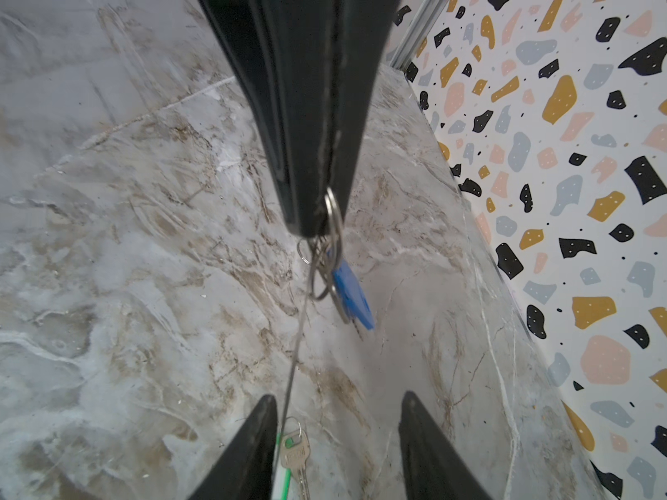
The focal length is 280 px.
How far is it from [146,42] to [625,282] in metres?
0.676

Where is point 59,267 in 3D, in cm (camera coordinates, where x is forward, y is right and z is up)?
(21.1, -20.2, -1.2)

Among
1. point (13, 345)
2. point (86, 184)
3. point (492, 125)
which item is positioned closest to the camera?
point (13, 345)

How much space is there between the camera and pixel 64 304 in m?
0.202

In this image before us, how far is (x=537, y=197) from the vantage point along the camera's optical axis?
0.446 metres

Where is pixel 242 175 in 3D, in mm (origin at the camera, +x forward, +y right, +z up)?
(323, -104, 80)

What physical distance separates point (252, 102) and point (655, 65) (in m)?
0.526

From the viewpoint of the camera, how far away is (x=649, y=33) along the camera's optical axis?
0.340 metres

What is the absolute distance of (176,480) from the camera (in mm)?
185

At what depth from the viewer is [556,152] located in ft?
1.396

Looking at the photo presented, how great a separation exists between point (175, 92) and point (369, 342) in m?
0.353

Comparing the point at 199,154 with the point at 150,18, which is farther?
the point at 150,18

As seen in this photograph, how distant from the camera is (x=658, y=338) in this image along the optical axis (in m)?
0.330

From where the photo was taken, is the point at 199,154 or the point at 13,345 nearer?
the point at 13,345

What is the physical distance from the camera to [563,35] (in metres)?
0.419

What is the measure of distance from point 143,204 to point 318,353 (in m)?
0.205

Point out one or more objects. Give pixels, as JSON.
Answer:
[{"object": "keyring", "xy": [333, 217]}, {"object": "thin wire", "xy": [298, 338]}]

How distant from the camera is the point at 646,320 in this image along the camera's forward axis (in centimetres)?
33.9
